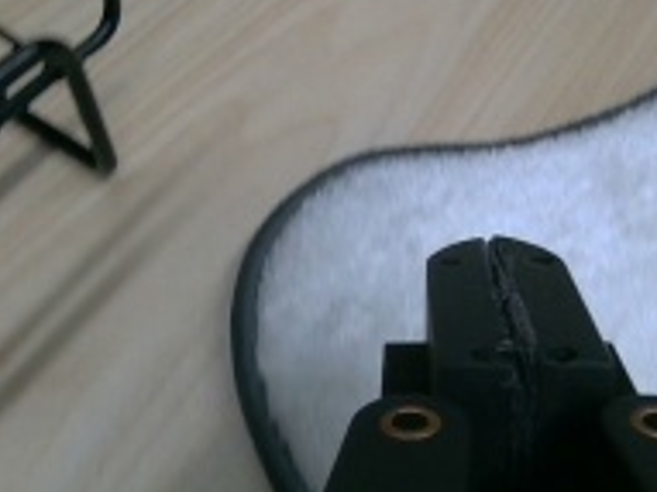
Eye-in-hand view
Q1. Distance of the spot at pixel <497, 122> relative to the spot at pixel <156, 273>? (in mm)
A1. 90 mm

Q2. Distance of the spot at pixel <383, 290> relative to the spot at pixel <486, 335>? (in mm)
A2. 75 mm

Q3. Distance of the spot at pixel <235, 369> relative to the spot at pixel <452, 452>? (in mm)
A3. 93 mm

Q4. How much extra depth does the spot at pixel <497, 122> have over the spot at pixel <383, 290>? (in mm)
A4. 29 mm

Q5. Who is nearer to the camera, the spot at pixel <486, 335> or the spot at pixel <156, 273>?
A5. the spot at pixel <486, 335>

